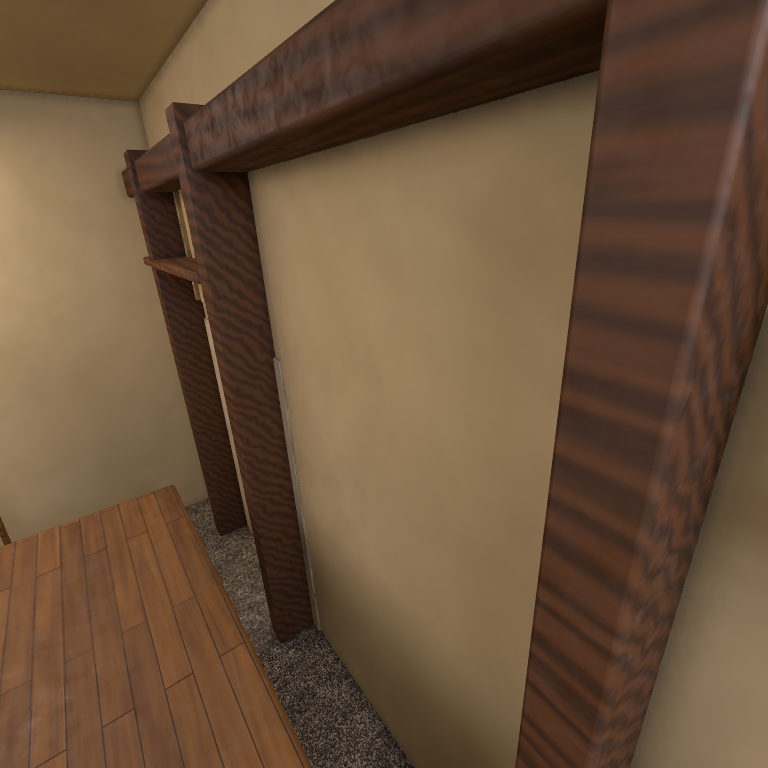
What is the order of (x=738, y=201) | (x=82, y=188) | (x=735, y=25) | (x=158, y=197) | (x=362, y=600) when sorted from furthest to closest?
(x=82, y=188) > (x=158, y=197) > (x=362, y=600) > (x=738, y=201) > (x=735, y=25)

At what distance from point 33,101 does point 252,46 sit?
1.594 metres

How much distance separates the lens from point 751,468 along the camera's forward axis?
0.449 meters

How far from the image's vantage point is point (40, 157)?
6.529ft

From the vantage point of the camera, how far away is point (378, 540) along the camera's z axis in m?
1.232

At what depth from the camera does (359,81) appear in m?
0.548

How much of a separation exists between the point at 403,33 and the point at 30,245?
93.55 inches

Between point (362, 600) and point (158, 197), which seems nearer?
point (362, 600)

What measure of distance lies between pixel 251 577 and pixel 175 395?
120.2cm

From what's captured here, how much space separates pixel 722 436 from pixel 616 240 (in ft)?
0.873

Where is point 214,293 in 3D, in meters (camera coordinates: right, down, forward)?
(-0.538, -0.287, 1.334)

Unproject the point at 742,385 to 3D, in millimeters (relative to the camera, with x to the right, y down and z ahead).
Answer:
(369, 2, 433)

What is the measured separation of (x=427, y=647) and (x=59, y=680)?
2.907 ft

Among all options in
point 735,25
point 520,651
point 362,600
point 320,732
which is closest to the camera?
point 735,25

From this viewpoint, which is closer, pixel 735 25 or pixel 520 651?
pixel 735 25

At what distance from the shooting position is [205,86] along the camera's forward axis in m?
1.384

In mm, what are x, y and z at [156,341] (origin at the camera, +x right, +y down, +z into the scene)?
(-1354, -253, 2505)

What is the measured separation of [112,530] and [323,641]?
107.2 centimetres

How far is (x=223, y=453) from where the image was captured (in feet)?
8.087

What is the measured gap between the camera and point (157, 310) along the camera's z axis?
8.080 feet

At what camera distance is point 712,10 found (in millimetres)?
253

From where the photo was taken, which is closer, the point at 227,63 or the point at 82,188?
the point at 227,63

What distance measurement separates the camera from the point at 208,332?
7.194 ft
